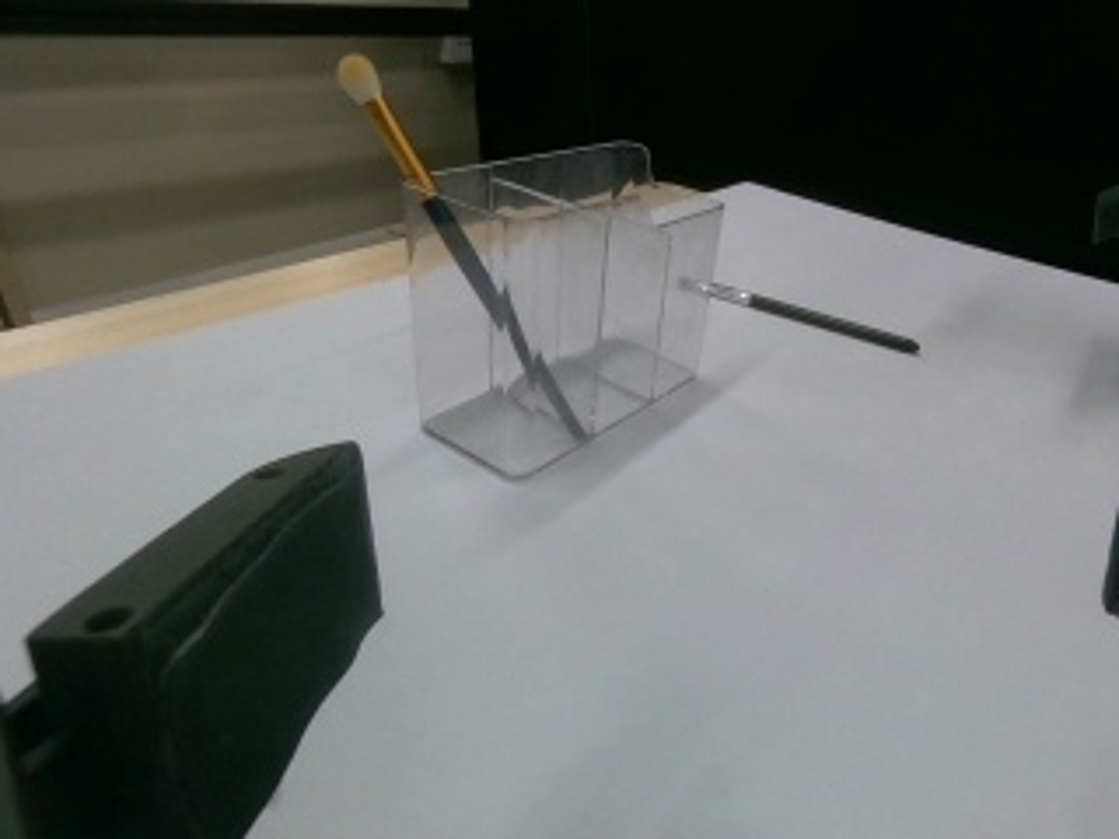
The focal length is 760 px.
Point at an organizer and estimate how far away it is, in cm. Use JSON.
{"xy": [557, 246], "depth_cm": 24.9}
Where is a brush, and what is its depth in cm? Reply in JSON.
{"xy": [358, 78], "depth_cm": 24.0}
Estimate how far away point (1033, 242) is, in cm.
111.3
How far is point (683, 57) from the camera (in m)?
1.363
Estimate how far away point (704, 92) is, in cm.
136.3
